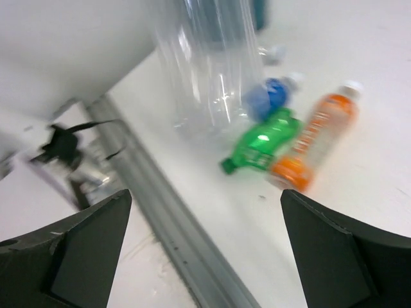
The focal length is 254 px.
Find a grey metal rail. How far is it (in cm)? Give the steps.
Position in the image: (167, 219)
Edges: (150, 224), (182, 200)
Apparent size = sqrt((182 - 150)^2 + (224 - 200)^2) = 40 px
Real size ≈ 8.0 cm
Depth = focal length * real size / apparent size = 254 * 8.0 / 40 = 50.8 cm
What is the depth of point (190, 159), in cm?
53.6
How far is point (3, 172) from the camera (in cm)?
76.3
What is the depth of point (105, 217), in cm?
11.5
